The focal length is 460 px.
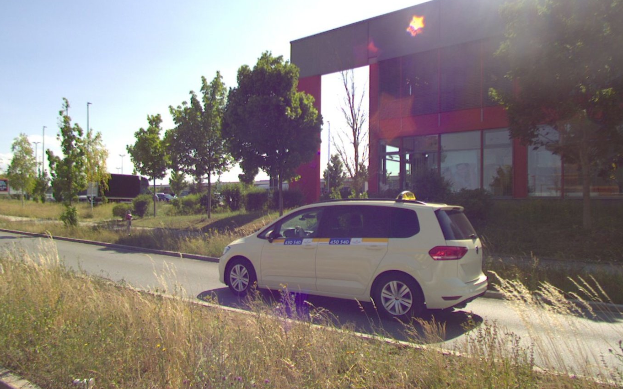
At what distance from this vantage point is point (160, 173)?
1108 inches

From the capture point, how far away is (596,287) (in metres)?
8.01

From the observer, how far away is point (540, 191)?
24.0m

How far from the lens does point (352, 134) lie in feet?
38.7

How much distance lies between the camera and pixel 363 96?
11.6 meters

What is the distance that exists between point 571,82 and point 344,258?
11276 mm

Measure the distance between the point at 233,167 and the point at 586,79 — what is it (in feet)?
57.7

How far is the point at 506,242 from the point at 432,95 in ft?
68.4

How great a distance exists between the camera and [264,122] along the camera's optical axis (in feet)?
65.8

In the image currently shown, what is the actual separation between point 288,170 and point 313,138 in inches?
77.4

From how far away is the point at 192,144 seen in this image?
2442 centimetres

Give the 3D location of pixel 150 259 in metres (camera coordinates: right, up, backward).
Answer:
(-4.63, -1.82, -12.90)

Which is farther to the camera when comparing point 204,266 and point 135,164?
point 135,164

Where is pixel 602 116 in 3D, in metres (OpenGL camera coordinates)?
(10.05, 2.63, -16.30)

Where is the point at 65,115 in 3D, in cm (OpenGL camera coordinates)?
(-1133, 354, -2051)

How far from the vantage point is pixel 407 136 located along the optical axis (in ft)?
84.5

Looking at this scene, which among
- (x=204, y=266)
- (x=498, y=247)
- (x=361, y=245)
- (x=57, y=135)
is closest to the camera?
(x=498, y=247)

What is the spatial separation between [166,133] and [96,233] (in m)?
7.19

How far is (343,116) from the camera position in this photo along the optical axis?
12172 mm

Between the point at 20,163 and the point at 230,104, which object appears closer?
the point at 230,104

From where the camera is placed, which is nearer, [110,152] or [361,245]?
[361,245]

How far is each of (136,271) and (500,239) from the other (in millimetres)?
8135

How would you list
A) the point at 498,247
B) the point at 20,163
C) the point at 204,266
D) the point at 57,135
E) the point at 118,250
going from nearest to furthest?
1. the point at 498,247
2. the point at 204,266
3. the point at 118,250
4. the point at 57,135
5. the point at 20,163
